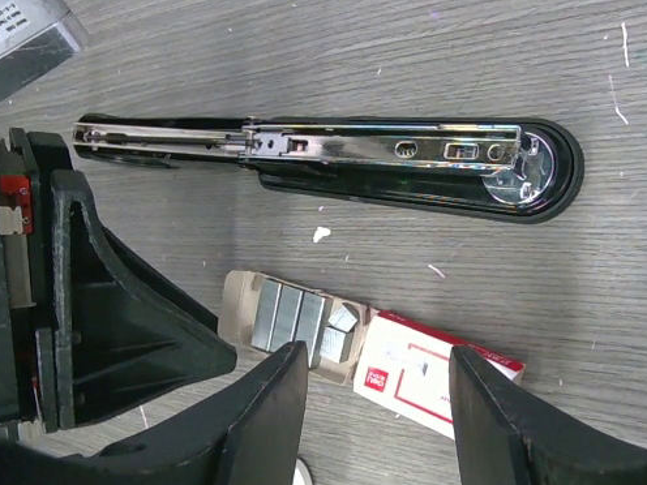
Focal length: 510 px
the red-and-white box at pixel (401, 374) horizontal offset from tool tip: right: 1.0 cm
end effector to the red-and-white box axial: 3.5 cm
